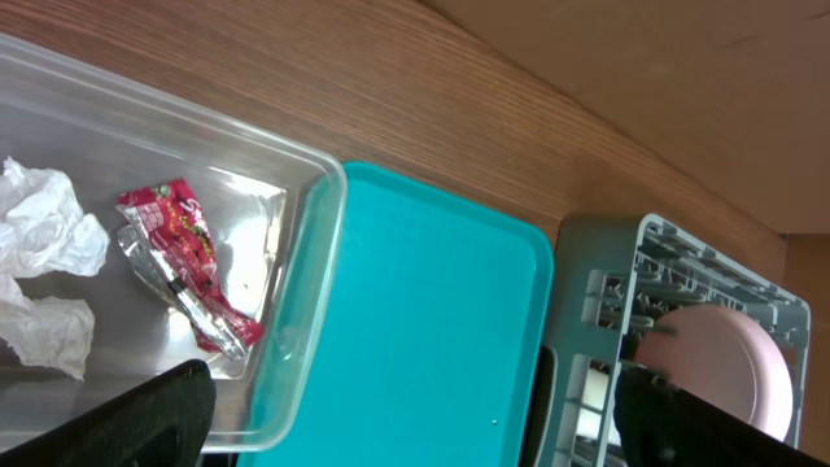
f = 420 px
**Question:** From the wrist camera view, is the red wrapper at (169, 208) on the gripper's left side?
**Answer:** yes

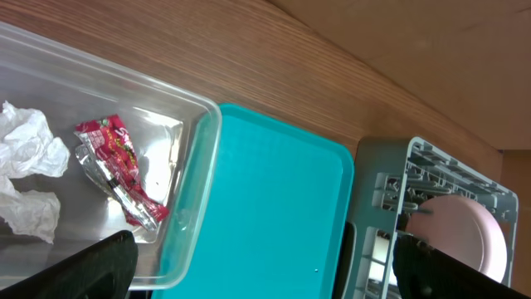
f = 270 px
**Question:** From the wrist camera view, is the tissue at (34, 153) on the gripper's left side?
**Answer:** yes

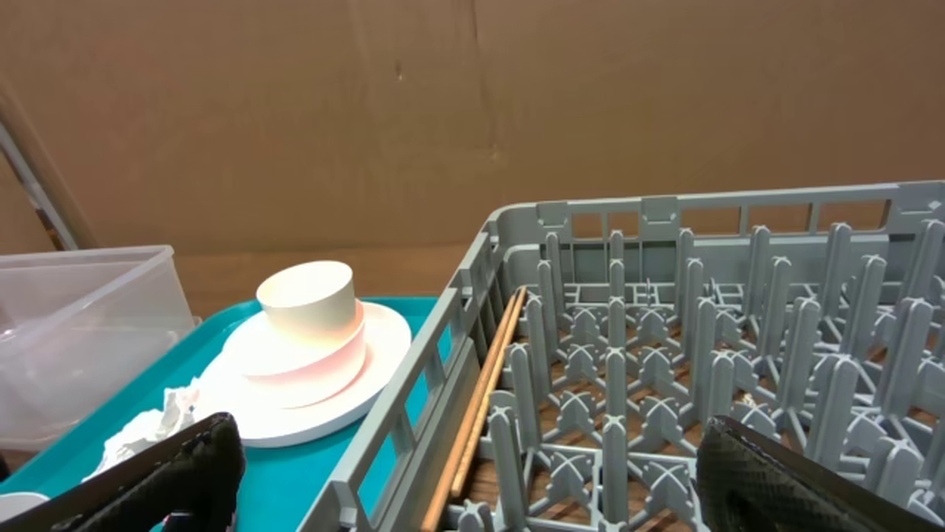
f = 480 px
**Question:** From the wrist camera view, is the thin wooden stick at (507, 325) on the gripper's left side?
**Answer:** no

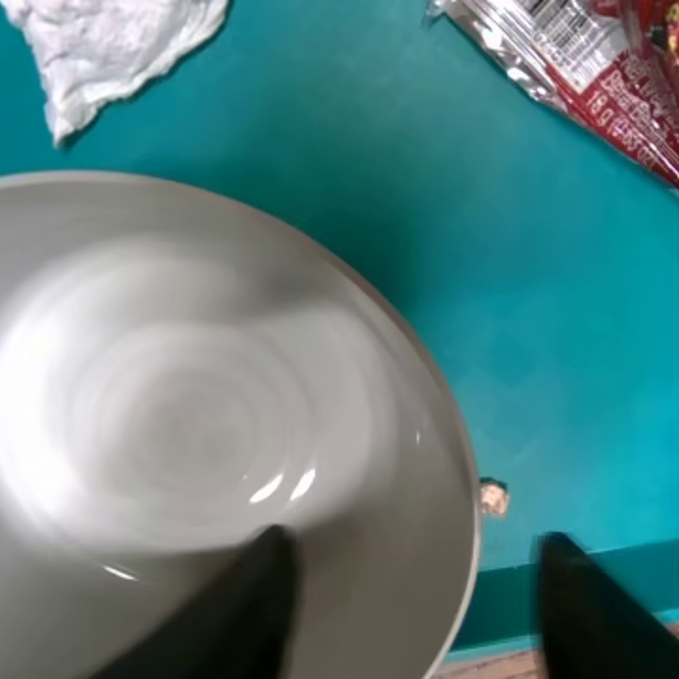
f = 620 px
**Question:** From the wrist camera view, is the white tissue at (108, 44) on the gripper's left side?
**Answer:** yes

